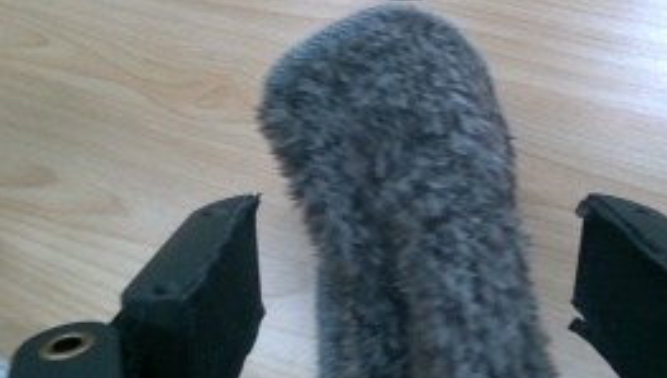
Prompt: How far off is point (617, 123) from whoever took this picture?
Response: around 187 mm

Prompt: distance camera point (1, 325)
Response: around 187 mm

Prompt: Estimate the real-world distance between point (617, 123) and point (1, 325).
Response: around 220 mm

